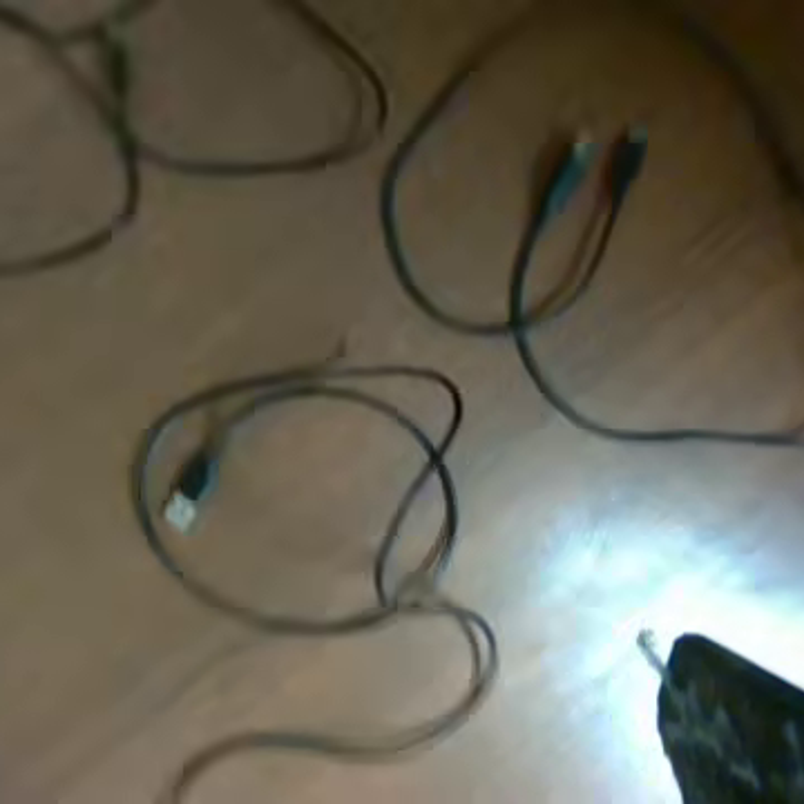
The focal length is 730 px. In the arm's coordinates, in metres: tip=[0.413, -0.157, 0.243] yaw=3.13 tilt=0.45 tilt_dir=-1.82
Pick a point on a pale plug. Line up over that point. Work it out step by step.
Pale plug: pixel (186, 503)
Going straight down, the gripper lands at: (261, 478)
Error right in the picture ≈ -0.036 m
Error up in the picture ≈ -0.012 m
Picture right, in the arm's axes = (cos(yaw), sin(yaw)) = (cos(3.13), sin(3.13)) = (-1.000, 0.012)
Picture up, in the arm's axes = (-sin(yaw), cos(yaw)) = (-0.012, -1.000)
Move = error right × picture right + error up × picture up = -0.036 × (-1.000, 0.012) + (-0.012) × (-0.012, -1.000) = (0.036, 0.012) m
New position = tip + move = (0.413, -0.157) + (0.036, 0.012) = (0.449, -0.145) m
Distance to move = √(0.036² + 0.012²) = 0.038 m
Lined up before moving (within 0.02 m)? 0.038 ≥ 0.02, so no
